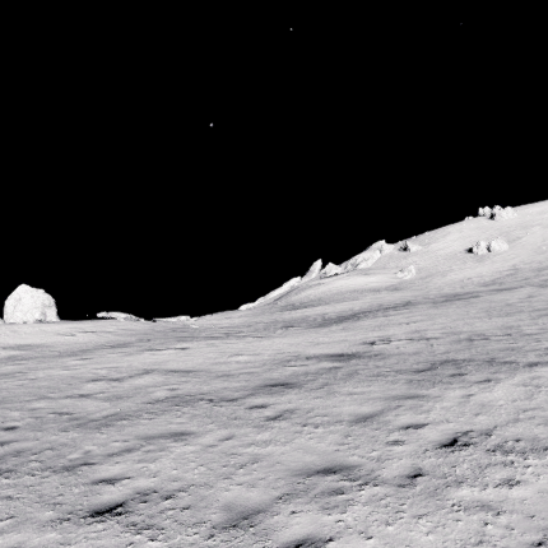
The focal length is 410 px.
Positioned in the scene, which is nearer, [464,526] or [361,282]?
[464,526]

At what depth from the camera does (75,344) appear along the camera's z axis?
87.4 ft

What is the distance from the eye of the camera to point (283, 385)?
12.9 m

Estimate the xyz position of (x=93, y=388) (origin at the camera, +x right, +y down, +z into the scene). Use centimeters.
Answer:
(-603, 387, 1517)

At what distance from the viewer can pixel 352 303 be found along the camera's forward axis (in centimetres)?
4651

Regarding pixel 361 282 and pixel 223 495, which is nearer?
pixel 223 495

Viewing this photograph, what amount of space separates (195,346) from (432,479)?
17810 millimetres

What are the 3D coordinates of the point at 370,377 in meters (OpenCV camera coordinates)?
(3.05, 3.23, 12.64)

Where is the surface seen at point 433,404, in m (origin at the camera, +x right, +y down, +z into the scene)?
(3.91, 3.17, 9.69)

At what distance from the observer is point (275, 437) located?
896 cm

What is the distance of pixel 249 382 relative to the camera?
45.0ft

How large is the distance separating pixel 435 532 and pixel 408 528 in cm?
34

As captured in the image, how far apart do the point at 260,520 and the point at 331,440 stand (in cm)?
279

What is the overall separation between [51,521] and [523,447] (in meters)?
7.70

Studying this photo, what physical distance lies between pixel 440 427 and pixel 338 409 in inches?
103

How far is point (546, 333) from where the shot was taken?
1600cm

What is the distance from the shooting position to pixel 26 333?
97.5 feet

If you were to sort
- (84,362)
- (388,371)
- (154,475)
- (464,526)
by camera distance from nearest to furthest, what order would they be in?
1. (464,526)
2. (154,475)
3. (388,371)
4. (84,362)

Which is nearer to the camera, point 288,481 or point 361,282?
point 288,481

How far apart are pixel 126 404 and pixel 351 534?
8935 mm

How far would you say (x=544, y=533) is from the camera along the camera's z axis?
484 centimetres

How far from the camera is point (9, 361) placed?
23231mm

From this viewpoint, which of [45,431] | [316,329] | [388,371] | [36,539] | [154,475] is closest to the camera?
[36,539]
